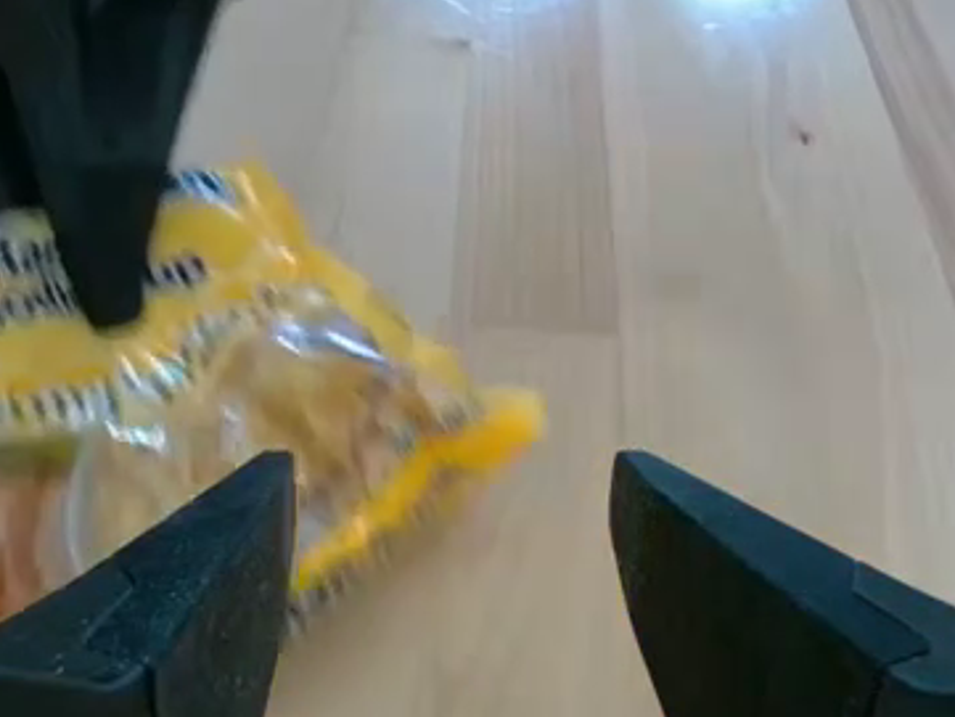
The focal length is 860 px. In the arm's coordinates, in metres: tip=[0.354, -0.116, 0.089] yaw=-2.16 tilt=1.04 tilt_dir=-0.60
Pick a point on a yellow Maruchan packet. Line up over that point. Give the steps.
Yellow Maruchan packet: pixel (25, 432)
Going straight down, the gripper lands at: (415, 709)
Gap right in the picture ≈ -0.075 m
Gap up in the picture ≈ 0.033 m
Picture right, in the arm's axes = (cos(yaw), sin(yaw)) = (cos(-2.16), sin(-2.16)) = (-0.556, -0.831)
Picture up, in the arm's axes = (-sin(yaw), cos(yaw)) = (0.831, -0.556)
Move = gap right × picture right + gap up × picture up = -0.075 × (-0.556, -0.831) + 0.033 × (0.831, -0.556) = (0.069, 0.044) m
New position = tip + move = (0.354, -0.116) + (0.069, 0.044) = (0.423, -0.072) m
Distance to move = √(0.069² + 0.044²) = 0.082 m
Lined up before moving (within 0.02 m)? 0.082 ≥ 0.02, so no
